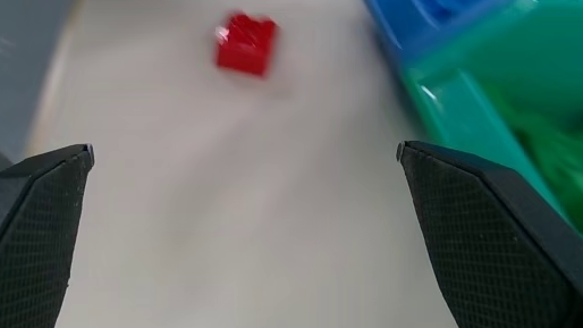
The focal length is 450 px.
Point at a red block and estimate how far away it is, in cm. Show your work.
Location: (245, 38)
Edge pixels: (216, 37), (273, 49)
Size in the image = √((273 - 216)² + (49 - 37)²) = 58 px
Real size ≈ 3.4 cm
Depth = focal length · real size / size in the image = 450 · 3.4 / 58 = 26.4 cm
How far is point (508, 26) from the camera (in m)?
0.204
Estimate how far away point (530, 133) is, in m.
0.225
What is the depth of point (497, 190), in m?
0.070
